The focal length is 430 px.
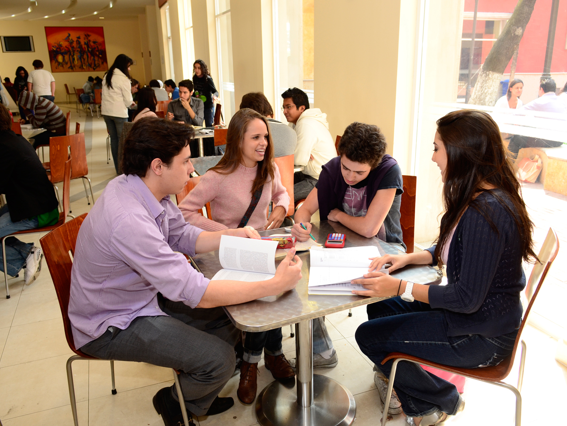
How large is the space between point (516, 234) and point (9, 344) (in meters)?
2.60

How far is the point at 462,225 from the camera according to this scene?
1.31m

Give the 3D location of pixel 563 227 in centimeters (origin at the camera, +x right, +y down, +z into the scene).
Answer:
(155, 8, 234)

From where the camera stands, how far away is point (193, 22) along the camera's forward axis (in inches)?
364

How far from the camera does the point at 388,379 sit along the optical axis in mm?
1528

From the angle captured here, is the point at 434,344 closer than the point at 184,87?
Yes

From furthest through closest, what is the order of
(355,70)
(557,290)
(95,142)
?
(95,142) > (355,70) > (557,290)

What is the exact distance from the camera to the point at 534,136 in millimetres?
2393

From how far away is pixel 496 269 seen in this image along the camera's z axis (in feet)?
4.25

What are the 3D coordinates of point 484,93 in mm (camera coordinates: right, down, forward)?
(1284, -760, 2708)

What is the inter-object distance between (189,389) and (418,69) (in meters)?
2.59

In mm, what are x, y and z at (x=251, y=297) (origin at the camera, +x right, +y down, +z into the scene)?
(-99, 262, 1325)

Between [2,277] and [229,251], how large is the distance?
262 cm

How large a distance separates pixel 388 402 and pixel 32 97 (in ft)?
18.3

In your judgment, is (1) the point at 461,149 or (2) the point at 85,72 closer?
(1) the point at 461,149

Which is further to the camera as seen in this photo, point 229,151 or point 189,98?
point 189,98

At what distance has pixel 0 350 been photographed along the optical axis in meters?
2.36

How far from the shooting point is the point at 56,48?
18960mm

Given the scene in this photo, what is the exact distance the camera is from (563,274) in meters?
2.36

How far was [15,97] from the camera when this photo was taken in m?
13.7

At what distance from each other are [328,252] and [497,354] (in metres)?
0.66

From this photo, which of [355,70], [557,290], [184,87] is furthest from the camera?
[184,87]

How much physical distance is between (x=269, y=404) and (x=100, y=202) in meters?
1.11
